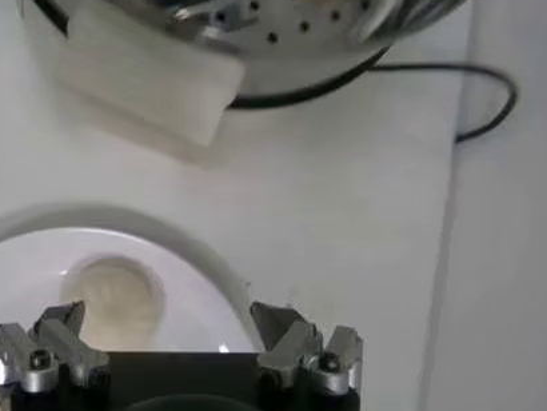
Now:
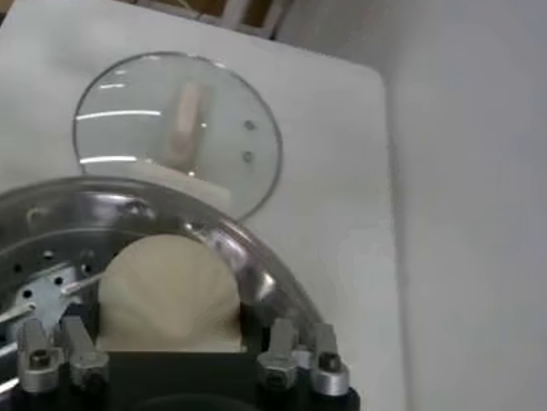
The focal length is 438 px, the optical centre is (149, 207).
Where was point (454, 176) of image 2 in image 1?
out of view
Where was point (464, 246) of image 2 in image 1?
out of view
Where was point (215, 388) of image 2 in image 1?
on the gripper
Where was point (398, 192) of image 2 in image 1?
out of view
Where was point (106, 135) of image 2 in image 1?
out of view
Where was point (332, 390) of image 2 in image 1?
on the gripper
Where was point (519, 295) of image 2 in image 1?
out of view
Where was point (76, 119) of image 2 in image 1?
out of view
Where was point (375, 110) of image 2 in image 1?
out of view
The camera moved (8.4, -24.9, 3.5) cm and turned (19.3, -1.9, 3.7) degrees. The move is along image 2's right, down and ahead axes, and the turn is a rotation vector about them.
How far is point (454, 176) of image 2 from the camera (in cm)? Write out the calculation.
In image 1: out of view, so can't triangulate
Depth: about 50.1 cm
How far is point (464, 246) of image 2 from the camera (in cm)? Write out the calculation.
In image 1: out of view, so can't triangulate
Depth: about 45.9 cm
